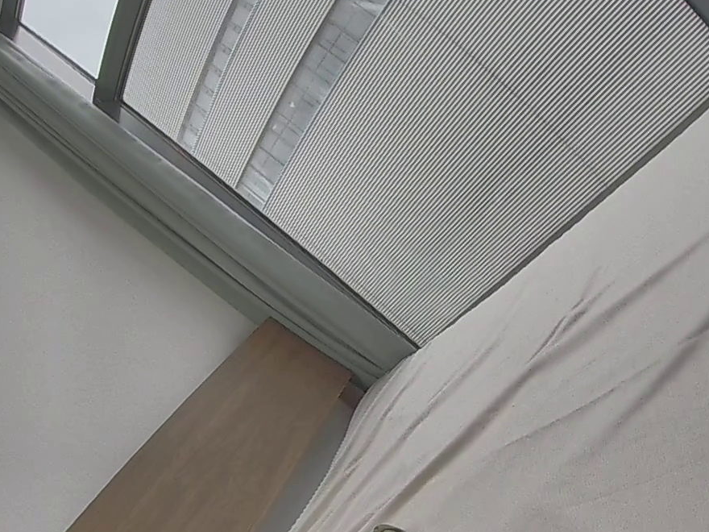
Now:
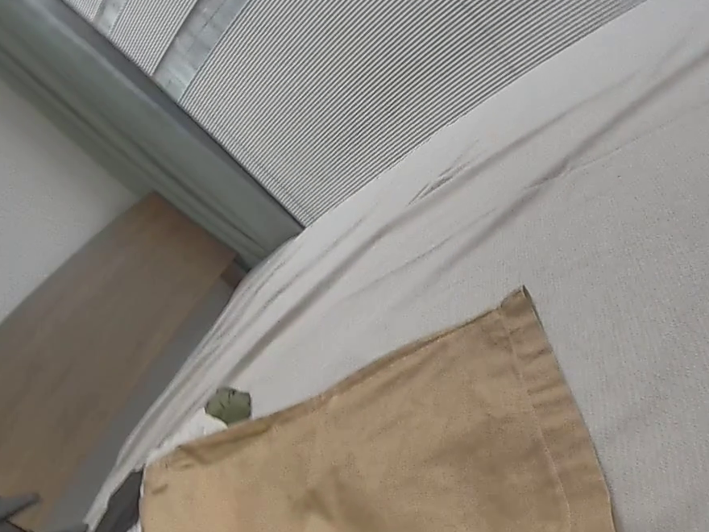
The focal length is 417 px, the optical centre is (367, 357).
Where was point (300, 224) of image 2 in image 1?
[414, 343]
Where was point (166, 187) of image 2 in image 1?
[283, 315]
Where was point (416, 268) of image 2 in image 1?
[585, 419]
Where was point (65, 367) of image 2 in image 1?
[202, 493]
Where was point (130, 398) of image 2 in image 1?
[264, 522]
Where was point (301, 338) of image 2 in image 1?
[468, 482]
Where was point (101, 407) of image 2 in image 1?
out of view
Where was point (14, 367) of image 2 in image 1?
[152, 494]
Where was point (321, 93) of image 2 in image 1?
[426, 219]
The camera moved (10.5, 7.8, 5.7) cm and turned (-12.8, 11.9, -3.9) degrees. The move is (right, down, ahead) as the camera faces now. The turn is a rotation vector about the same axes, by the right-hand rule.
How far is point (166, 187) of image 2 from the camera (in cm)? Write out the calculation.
Match in image 1: (283, 315)
Lens distortion: too large to triangulate
Estimated depth ≈ 128.7 cm
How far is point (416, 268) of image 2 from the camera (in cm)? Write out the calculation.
Match in image 1: (585, 419)
Lens distortion: too large to triangulate
Estimated depth ≈ 46.0 cm
